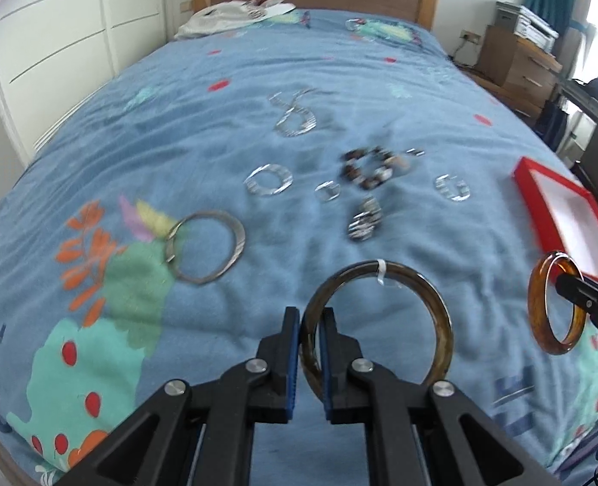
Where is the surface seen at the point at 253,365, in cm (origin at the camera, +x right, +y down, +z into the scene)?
(-1.4, 3.8, 7.6)

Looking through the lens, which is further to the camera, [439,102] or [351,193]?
[439,102]

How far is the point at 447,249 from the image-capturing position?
0.21 m

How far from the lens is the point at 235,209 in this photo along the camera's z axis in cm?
23.5

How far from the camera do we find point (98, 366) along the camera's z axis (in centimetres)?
14.7

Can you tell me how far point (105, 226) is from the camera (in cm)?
22.0

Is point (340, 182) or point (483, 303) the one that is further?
point (340, 182)

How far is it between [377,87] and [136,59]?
5.042 ft

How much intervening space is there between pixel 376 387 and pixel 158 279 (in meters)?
0.19

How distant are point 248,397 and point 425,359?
0.15 metres

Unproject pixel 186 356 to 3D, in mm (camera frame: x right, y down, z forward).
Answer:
(-79, 79, 161)

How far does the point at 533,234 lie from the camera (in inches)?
8.95

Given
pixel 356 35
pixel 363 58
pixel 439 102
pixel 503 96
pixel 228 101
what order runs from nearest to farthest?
pixel 228 101
pixel 439 102
pixel 363 58
pixel 356 35
pixel 503 96

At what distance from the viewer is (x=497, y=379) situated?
143 millimetres

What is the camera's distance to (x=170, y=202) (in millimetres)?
237

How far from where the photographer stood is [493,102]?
0.57 metres

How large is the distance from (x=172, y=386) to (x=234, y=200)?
0.20 metres

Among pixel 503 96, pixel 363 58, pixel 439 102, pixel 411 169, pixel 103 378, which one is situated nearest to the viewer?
pixel 103 378

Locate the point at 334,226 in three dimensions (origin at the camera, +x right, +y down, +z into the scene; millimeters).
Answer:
(30, -14, 227)

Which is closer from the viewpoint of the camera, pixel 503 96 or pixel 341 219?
pixel 341 219

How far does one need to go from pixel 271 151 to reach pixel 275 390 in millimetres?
257

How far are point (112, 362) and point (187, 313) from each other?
0.08 metres

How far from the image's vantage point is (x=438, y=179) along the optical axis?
0.26 meters
